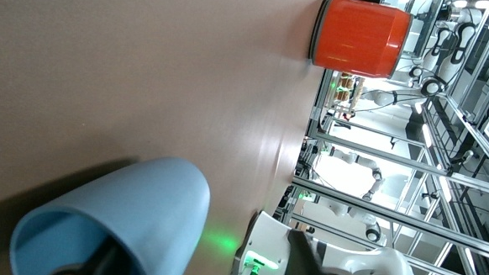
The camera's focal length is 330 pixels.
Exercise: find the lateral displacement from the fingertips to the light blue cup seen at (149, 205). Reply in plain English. From here, 2.8 cm left.
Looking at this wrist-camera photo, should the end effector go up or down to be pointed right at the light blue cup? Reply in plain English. Needs to go up.
